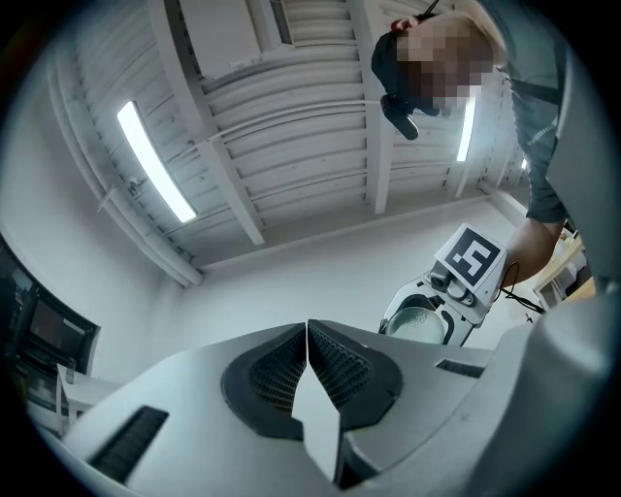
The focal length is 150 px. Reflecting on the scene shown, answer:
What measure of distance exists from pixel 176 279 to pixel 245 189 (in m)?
1.642

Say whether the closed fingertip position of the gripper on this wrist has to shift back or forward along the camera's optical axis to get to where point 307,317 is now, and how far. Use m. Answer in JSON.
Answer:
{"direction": "forward", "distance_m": 1.208}

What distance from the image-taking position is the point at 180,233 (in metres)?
1.873

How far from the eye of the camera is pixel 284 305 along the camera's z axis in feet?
4.727

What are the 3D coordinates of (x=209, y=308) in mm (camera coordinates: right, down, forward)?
(-1268, 811, 1548)

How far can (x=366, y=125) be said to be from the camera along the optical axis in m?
1.290

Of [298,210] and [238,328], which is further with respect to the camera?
[298,210]

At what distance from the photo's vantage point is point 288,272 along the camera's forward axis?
168.7 centimetres

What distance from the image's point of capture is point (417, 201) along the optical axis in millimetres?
1889

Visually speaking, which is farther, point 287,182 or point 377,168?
point 287,182

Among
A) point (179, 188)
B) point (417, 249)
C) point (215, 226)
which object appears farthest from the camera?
point (215, 226)

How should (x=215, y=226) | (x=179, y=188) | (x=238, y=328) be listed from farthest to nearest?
(x=215, y=226) > (x=238, y=328) > (x=179, y=188)

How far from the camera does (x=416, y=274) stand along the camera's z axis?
1.340m

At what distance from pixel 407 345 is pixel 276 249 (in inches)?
74.70

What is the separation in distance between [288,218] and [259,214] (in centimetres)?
41.1

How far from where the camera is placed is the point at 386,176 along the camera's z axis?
1.468 m

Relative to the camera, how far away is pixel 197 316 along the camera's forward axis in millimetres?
1488

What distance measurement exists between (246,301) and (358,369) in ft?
5.755

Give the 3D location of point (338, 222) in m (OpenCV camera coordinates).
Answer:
(0.378, -0.284, 1.903)

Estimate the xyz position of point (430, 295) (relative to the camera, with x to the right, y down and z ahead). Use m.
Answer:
(0.170, 0.073, 0.165)

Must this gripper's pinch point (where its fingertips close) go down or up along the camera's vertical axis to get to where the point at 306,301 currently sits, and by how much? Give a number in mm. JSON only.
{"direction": "down", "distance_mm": 529}

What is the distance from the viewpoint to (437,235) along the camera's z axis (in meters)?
1.575

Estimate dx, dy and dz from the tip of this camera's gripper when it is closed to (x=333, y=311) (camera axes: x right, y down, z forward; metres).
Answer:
(0.218, 0.587, 1.202)

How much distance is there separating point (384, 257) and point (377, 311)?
0.619 meters

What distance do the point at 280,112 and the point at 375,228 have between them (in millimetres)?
1685

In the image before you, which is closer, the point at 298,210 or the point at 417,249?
the point at 417,249

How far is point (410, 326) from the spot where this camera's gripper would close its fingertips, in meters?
0.159
